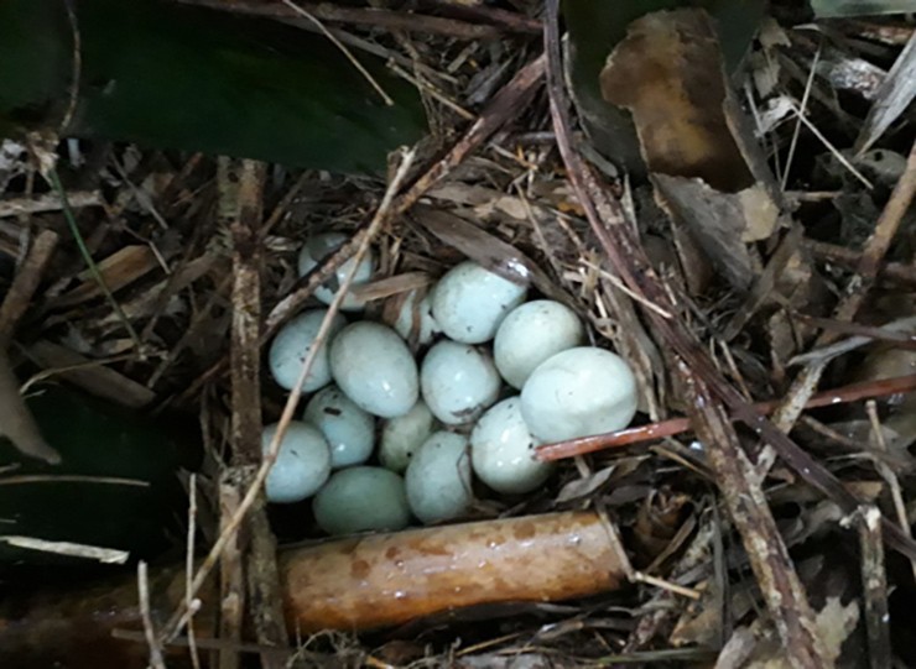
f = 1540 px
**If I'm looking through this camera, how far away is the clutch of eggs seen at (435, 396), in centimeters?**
81.5 centimeters.

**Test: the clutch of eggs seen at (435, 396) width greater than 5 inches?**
Yes.

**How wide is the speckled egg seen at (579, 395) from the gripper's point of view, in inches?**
1.7 inches.

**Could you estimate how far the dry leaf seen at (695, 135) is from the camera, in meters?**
0.712 meters.

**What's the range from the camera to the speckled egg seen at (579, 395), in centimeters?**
74.0 centimeters.

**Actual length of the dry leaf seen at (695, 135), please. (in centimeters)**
13.1 centimeters.

